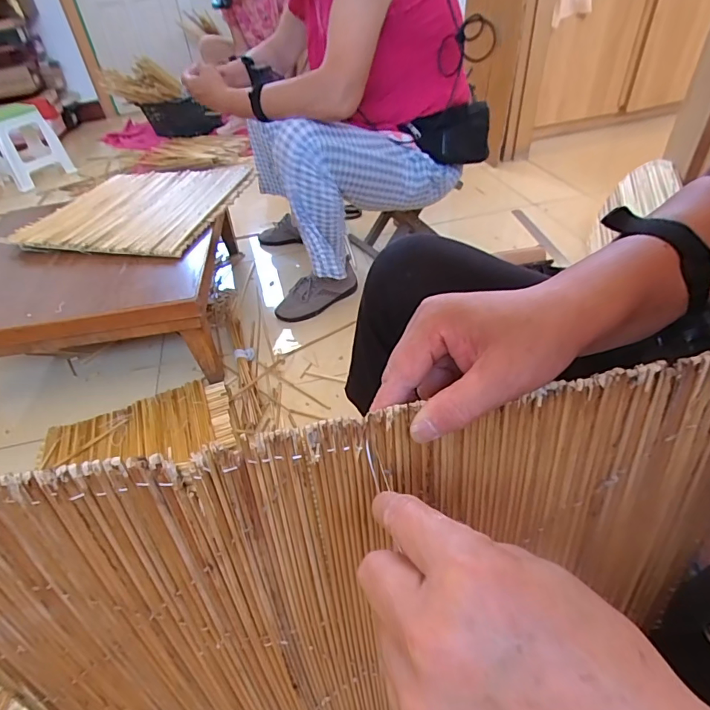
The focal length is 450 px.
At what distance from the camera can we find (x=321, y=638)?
0.337m

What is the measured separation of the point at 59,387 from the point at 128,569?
911mm

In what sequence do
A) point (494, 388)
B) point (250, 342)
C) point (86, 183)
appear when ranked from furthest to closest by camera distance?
point (86, 183)
point (250, 342)
point (494, 388)

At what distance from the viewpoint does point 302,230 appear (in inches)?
37.40

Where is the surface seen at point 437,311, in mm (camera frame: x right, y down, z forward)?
(42, -23, 246)

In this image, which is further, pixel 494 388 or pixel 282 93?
pixel 282 93

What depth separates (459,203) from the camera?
1518 millimetres

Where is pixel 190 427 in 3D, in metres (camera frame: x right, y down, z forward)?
(-0.329, 0.144, 0.861)

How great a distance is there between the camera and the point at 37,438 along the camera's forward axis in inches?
35.54

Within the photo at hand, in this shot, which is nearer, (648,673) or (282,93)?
(648,673)

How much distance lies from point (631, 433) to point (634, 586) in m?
0.159

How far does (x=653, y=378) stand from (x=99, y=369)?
1.124 meters

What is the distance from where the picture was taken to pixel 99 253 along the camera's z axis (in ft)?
3.171

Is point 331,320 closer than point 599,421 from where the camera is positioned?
No

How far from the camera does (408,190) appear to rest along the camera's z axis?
103.4 cm

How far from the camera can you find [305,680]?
36.4cm

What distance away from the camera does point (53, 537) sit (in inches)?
9.99

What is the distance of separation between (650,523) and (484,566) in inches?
9.05

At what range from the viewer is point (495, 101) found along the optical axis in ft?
5.261

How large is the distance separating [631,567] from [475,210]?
1332mm

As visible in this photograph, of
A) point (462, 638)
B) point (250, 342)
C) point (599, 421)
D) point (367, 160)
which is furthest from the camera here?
point (250, 342)

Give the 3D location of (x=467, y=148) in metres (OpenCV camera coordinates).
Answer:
(0.245, -0.466, 1.056)

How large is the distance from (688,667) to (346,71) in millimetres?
1008
